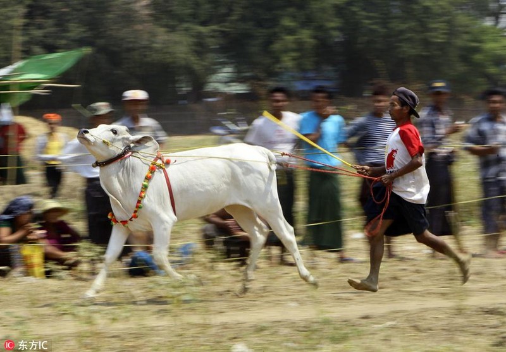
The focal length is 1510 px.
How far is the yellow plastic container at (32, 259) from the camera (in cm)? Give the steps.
Endpoints: (32, 243), (32, 276)
Real size ~ 32.0 cm
Apparent size = 276 - 243 = 33 px
Depth = focal length * real size / apparent size = 1510 * 32.0 / 33 = 1464.2 cm
